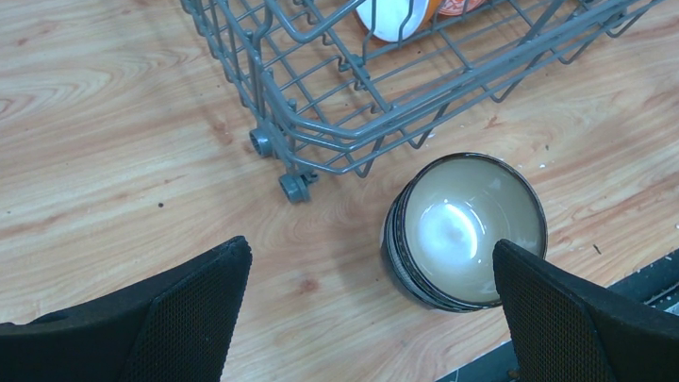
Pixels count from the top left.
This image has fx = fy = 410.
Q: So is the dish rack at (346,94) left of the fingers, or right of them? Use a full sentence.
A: Relative to my fingers, the dish rack at (346,94) is on my left.
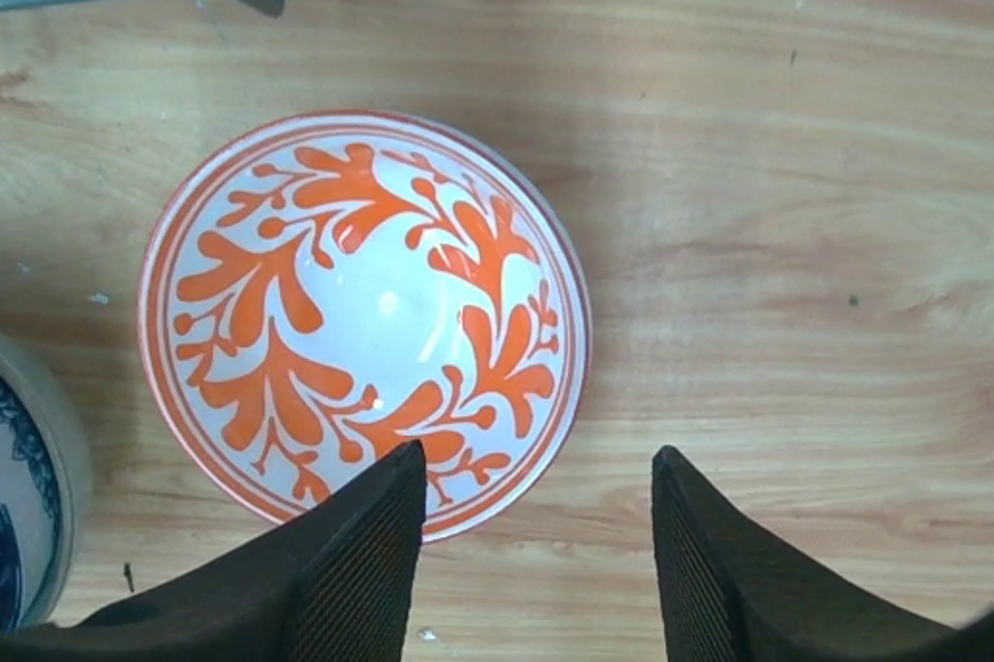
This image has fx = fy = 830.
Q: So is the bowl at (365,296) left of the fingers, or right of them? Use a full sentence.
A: Relative to my fingers, the bowl at (365,296) is on my left.
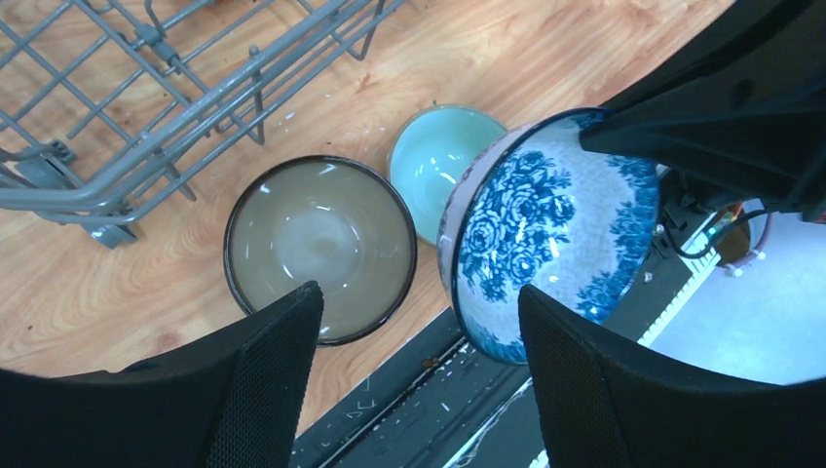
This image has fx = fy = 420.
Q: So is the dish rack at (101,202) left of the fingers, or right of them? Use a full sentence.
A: Relative to my fingers, the dish rack at (101,202) is on my left.
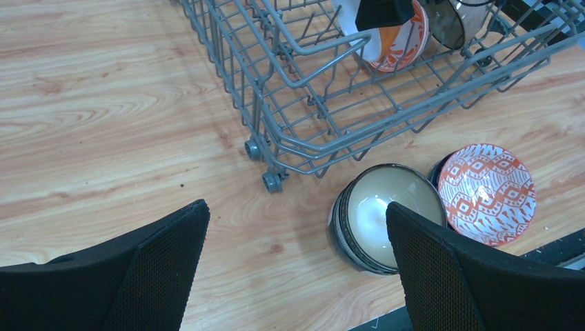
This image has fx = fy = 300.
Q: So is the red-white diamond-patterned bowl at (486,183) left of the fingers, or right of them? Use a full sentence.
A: Relative to my fingers, the red-white diamond-patterned bowl at (486,183) is on my right.
